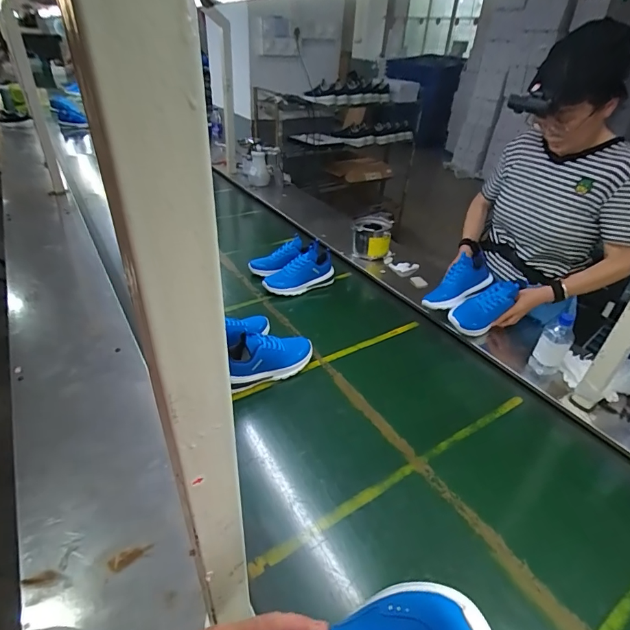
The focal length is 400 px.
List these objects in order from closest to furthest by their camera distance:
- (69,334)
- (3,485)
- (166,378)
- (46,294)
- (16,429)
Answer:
(166,378), (16,429), (69,334), (46,294), (3,485)

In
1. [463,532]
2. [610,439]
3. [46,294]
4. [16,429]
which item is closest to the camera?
[463,532]

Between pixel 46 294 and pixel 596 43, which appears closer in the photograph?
pixel 596 43

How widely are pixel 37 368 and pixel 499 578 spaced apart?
40.48 inches

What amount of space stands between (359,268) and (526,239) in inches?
21.90

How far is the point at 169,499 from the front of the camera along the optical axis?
27.44 inches

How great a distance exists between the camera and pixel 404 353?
3.819 feet

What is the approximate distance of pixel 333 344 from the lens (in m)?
1.171

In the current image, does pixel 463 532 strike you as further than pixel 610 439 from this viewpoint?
No

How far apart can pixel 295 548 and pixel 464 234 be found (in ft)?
3.522

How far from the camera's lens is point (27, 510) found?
68.3 cm

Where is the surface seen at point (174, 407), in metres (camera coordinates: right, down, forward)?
(-0.082, 0.054, 0.236)

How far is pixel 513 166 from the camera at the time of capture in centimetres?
120.0

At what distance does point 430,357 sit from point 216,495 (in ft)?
3.142

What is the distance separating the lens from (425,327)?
1.232m

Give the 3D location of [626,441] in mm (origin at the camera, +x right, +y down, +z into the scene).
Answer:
(698, 284, 905)

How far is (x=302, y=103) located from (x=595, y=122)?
1747mm

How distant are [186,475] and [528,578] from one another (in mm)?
652

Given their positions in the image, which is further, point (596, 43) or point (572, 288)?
point (572, 288)

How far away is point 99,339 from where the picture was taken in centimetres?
105.3

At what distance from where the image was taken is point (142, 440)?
0.785m

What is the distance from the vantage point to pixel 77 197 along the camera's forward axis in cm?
187.0

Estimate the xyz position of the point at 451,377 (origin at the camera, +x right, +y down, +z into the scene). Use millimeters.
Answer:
(385, 175, 1134)
